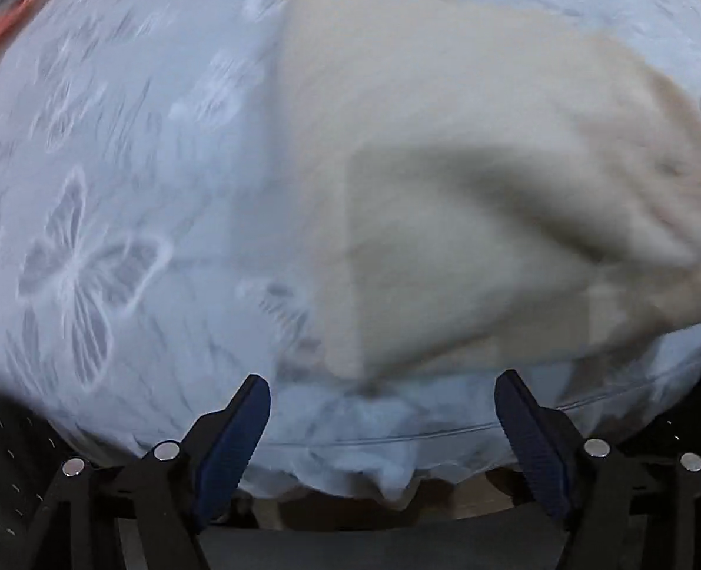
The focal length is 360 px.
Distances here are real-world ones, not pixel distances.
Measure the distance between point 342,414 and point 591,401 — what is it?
0.450ft

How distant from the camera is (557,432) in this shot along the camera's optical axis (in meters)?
0.07

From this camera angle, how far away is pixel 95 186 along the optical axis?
0.687 feet

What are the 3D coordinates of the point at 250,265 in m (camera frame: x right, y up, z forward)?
(-0.053, 0.010, 0.186)

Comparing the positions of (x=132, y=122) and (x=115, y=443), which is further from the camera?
(x=132, y=122)

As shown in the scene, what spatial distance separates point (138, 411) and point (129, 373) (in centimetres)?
2.2

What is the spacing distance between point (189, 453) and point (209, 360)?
106 mm

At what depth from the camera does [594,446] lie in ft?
0.21

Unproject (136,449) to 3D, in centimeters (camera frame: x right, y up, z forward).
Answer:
(-12.9, -9.7, 17.3)

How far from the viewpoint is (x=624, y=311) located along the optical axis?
0.15 metres

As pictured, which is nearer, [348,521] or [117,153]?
[117,153]

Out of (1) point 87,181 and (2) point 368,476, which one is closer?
(2) point 368,476

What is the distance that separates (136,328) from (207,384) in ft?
0.18

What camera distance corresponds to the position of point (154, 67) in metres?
0.24

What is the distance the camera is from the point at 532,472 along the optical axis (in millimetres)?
77

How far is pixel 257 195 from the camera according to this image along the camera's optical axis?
19.2cm

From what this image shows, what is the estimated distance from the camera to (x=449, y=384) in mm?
168
